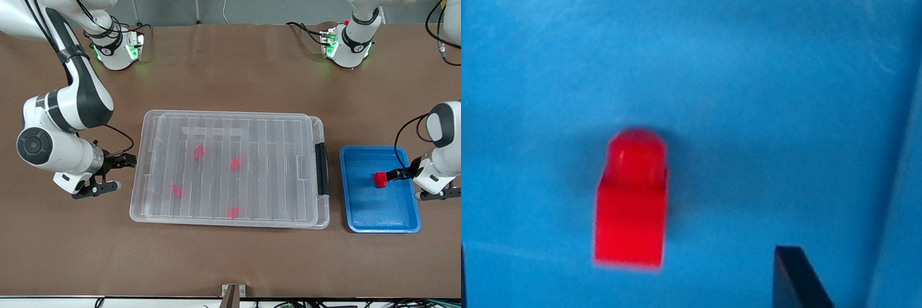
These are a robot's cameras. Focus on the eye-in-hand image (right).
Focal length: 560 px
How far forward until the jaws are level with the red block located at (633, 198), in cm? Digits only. 7.4
